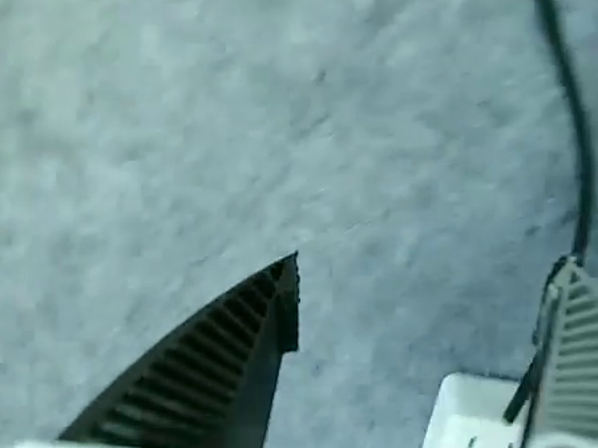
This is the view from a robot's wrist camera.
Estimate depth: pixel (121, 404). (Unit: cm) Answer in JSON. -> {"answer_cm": 9.0}
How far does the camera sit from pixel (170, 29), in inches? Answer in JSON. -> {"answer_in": 6.3}
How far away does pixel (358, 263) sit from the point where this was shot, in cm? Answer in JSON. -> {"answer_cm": 18.5}
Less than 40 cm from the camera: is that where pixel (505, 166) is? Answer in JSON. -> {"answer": true}
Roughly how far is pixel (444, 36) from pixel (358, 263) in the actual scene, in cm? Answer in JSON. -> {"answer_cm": 7.2}
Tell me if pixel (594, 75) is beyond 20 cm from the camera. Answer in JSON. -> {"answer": false}
